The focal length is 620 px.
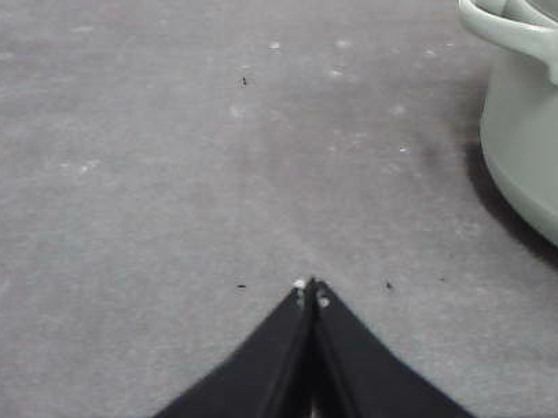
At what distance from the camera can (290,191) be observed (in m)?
0.373

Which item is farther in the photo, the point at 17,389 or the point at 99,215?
the point at 99,215

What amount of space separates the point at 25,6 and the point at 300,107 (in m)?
0.373

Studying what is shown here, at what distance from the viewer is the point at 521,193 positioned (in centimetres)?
31.0

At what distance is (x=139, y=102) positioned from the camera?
47.3 centimetres

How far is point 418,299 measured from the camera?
29.8 centimetres

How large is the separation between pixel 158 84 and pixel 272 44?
0.128 m

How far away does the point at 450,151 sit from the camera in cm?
41.2

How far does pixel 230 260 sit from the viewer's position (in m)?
0.322

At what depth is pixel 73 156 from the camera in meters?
0.407

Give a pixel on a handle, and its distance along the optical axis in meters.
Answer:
[524,32], 0.259 meters

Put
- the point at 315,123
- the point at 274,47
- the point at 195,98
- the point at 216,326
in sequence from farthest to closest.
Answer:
the point at 274,47
the point at 195,98
the point at 315,123
the point at 216,326

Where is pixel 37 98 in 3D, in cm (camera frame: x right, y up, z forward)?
(-18.1, 8.4, 47.7)

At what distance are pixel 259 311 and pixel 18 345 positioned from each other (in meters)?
0.104

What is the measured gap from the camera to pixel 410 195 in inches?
14.52

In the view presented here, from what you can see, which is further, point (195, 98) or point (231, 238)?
point (195, 98)

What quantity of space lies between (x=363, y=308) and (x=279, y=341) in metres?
0.197

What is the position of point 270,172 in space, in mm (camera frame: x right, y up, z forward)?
(-6, 23, 391)
